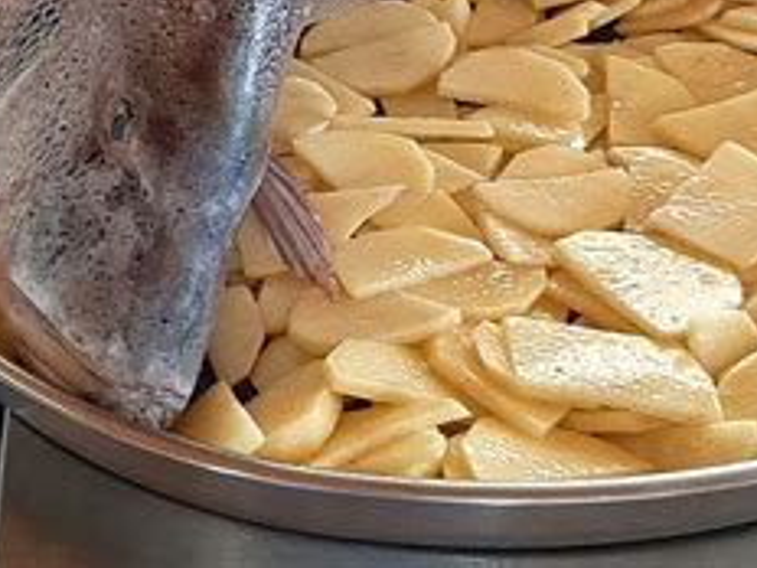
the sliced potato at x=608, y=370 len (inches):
3.3
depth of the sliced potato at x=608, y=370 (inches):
36.9
